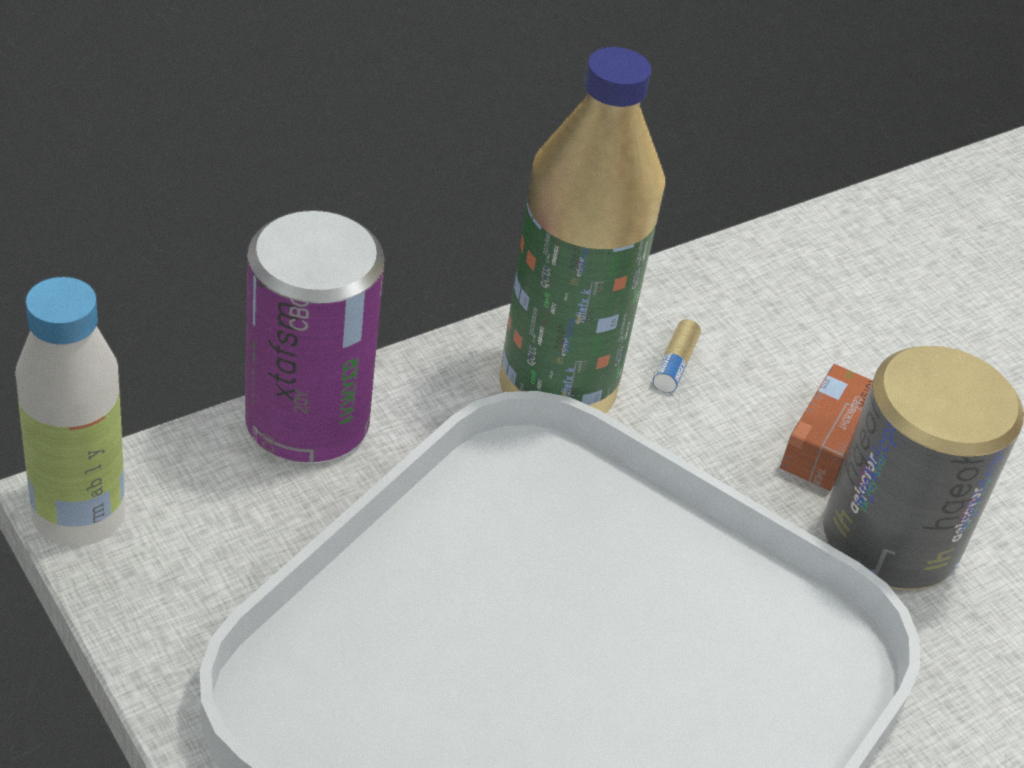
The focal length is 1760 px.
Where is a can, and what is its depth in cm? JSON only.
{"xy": [922, 464], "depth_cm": 84.0}
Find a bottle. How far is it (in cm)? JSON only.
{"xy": [70, 417], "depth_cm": 80.0}
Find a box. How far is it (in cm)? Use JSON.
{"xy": [826, 428], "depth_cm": 94.4}
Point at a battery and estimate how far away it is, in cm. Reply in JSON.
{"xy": [677, 356], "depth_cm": 99.0}
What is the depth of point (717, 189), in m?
2.685
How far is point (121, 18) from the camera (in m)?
2.817
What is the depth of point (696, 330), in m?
1.010
